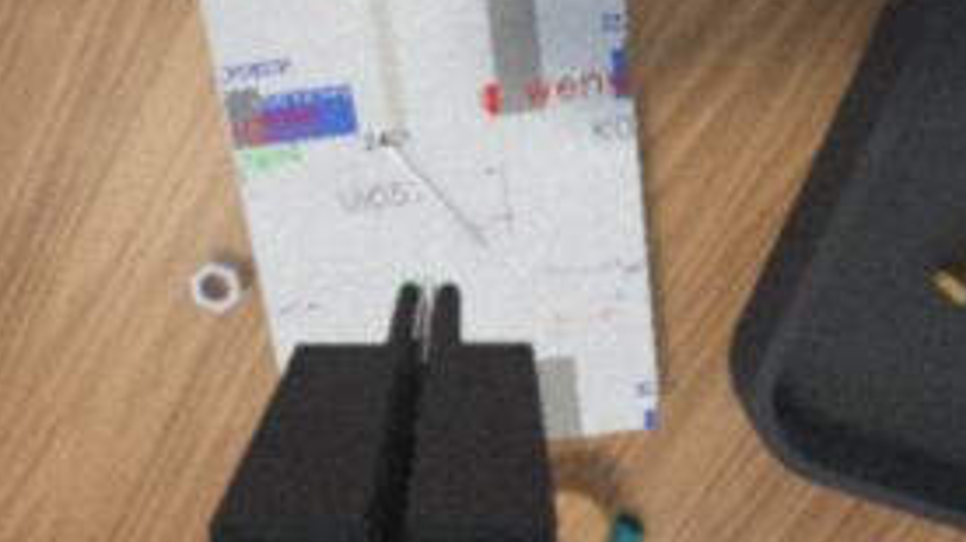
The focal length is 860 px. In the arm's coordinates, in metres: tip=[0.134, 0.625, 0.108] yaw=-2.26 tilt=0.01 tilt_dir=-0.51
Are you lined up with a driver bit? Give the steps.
Driver bit: pixel (435, 197)
Where the gripper would land: (452, 175)
Offset right in the picture ≈ -0.005 m
Offset up in the picture ≈ -0.007 m
Picture right, in the arm's axes = (cos(yaw), sin(yaw)) = (cos(-2.26), sin(-2.26)) = (-0.636, -0.772)
Picture up, in the arm's axes = (-sin(yaw), cos(yaw)) = (0.772, -0.636)
Move = offset right × picture right + offset up × picture up = -0.005 × (-0.636, -0.772) + (-0.007) × (0.772, -0.636) = (-0.002, 0.008) m
New position = tip + move = (0.134, 0.625) + (-0.002, 0.008) = (0.132, 0.633) m
Distance to move = √((-0.002)² + 0.008²) = 0.008 m
Lined up (within 0.02 m)? 0.008 < 0.02, so yes
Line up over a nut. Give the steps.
Nut: pixel (211, 295)
Where the gripper would land: (452, 175)
Offset right in the picture ≈ -0.086 m
Offset up in the picture ≈ -0.046 m
Picture right, in the arm's axes = (cos(yaw), sin(yaw)) = (cos(-2.26), sin(-2.26)) = (-0.636, -0.772)
Picture up, in the arm's axes = (-sin(yaw), cos(yaw)) = (0.772, -0.636)
Move = offset right × picture right + offset up × picture up = -0.086 × (-0.636, -0.772) + (-0.046) × (0.772, -0.636) = (0.019, 0.096) m
New position = tip + move = (0.134, 0.625) + (0.019, 0.096) = (0.153, 0.721) m
Distance to move = √(0.019² + 0.096²) = 0.098 m
Lined up before moving (within 0.02 m)? 0.098 ≥ 0.02, so no
